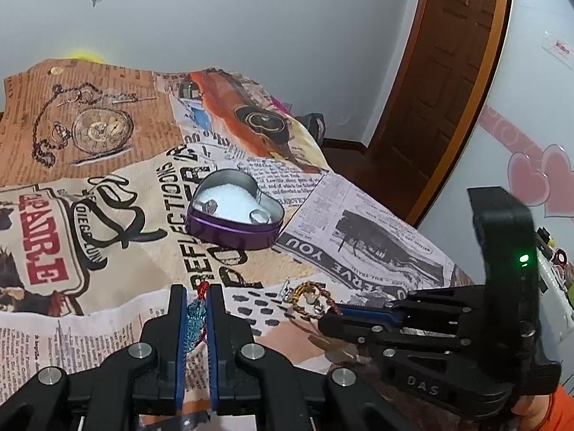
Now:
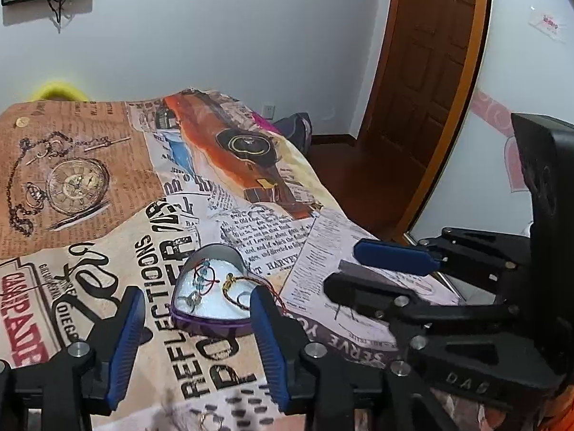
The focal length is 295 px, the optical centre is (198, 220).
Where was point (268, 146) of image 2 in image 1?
[282, 126]
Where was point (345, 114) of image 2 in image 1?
[359, 122]
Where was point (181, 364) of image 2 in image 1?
[192, 260]
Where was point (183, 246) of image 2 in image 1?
[201, 173]
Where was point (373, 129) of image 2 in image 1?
[384, 139]
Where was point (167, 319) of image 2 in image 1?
[181, 226]
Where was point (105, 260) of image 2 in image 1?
[125, 182]
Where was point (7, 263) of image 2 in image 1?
[25, 188]
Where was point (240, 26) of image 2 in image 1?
[267, 23]
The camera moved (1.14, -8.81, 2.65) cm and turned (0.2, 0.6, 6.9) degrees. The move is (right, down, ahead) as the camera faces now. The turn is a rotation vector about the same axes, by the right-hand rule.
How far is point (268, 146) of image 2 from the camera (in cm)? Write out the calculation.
Match in image 1: (282, 126)
Lens distortion: too large to triangulate
Depth by eye ≈ 71.3 cm
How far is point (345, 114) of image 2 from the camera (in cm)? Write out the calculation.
Match in image 1: (359, 122)
Lens distortion: too large to triangulate
Depth by eye ≈ 193.3 cm
